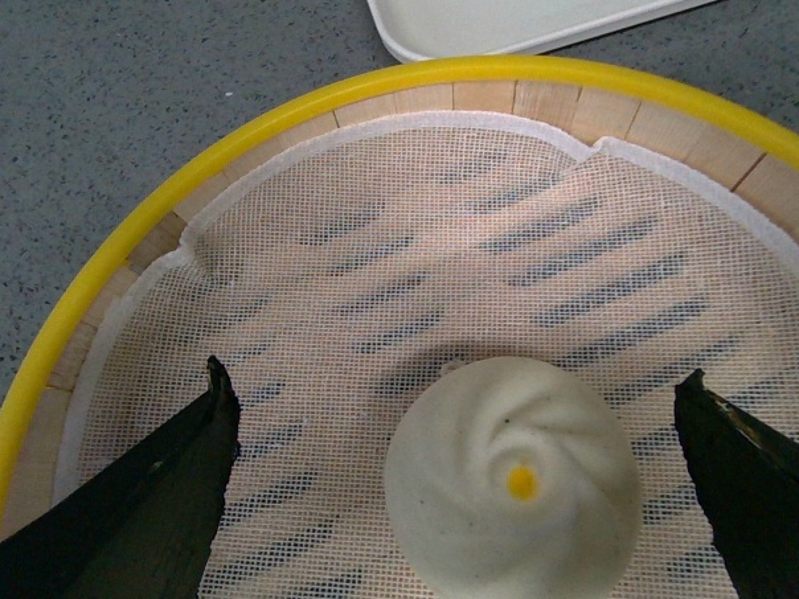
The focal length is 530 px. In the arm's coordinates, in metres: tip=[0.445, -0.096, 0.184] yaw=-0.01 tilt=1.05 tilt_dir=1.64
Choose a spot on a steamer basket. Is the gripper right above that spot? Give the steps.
Steamer basket: at (775, 169)
Where the gripper would land: (451, 420)
Error right in the image ≈ 0.081 m
Error up in the image ≈ 0.059 m
Image right, in the arm's axes = (cos(yaw), sin(yaw)) = (cos(-0.01), sin(-0.01)) = (1.000, -0.010)
Image up, in the arm's axes = (-sin(yaw), cos(yaw)) = (0.010, 1.000)
Move = error right · image right + error up · image up = 0.081 · (1.000, -0.010) + 0.059 · (0.010, 1.000) = (0.082, 0.058) m
New position = tip + move = (0.445, -0.096) + (0.082, 0.058) = (0.527, -0.038) m
Distance to move = √(0.082² + 0.058²) = 0.100 m
Lined up (within 0.02 m)? 0.100 ≥ 0.02, so no
